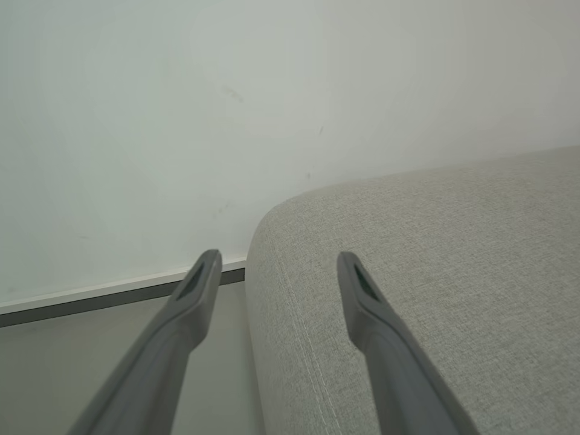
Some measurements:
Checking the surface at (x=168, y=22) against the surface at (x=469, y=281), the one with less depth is the surface at (x=469, y=281).
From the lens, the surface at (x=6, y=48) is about 42.3 centimetres away.
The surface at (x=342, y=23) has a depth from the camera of 52.0 centimetres.
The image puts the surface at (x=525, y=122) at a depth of 69.6 centimetres.
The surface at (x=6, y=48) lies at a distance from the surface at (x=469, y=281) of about 65.9 centimetres.
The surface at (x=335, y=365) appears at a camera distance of 19.4 centimetres.
